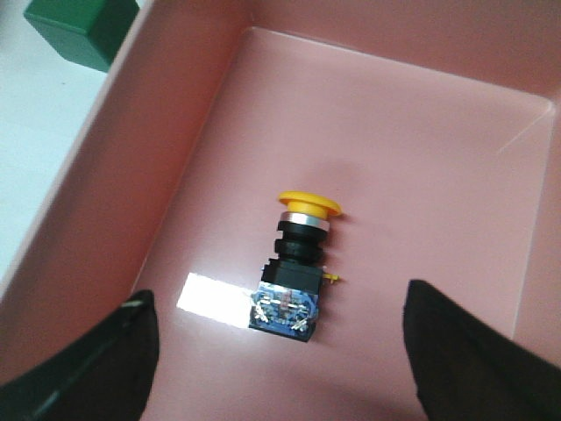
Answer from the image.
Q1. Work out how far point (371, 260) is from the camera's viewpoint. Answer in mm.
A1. Maybe 259 millimetres.

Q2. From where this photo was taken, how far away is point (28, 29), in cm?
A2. Somewhere near 33.4 centimetres.

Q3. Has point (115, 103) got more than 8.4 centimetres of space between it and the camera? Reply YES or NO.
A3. YES

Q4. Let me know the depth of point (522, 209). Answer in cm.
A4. It's roughly 26.5 centimetres from the lens.

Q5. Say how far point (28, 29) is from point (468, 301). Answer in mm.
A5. approx 365 millimetres

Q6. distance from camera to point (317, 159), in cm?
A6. About 28.0 centimetres from the camera.

